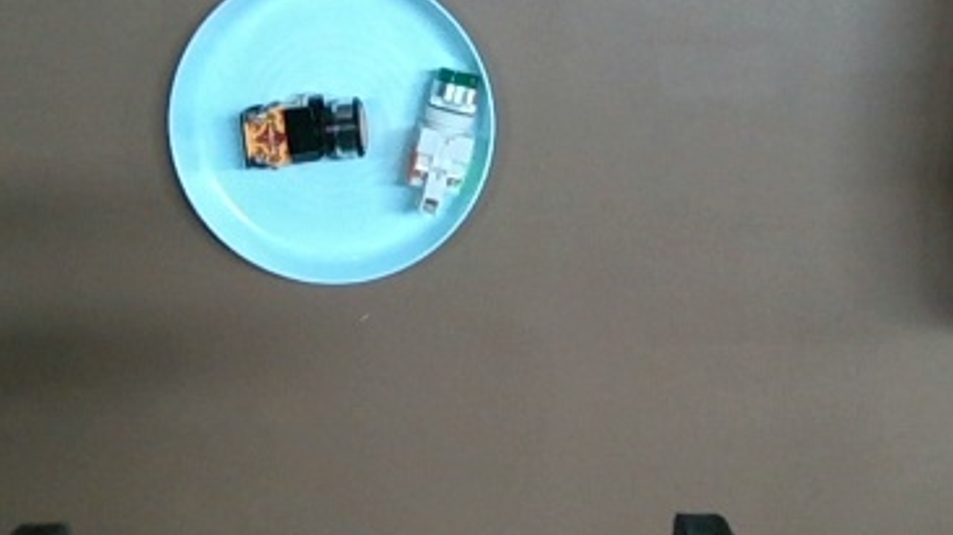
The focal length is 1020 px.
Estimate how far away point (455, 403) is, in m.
0.624
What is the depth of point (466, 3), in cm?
58.3
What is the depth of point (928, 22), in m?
0.595
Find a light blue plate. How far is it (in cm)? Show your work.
Position in the image: (340, 30)
Edge pixels: (171, 123), (492, 123)
Span in pixels = 492 − 171 = 321 px
True span ≈ 18.3 cm
Distance from the camera = focal length × true span ÷ span in pixels = 1020 × 18.3 ÷ 321 = 58.1 cm
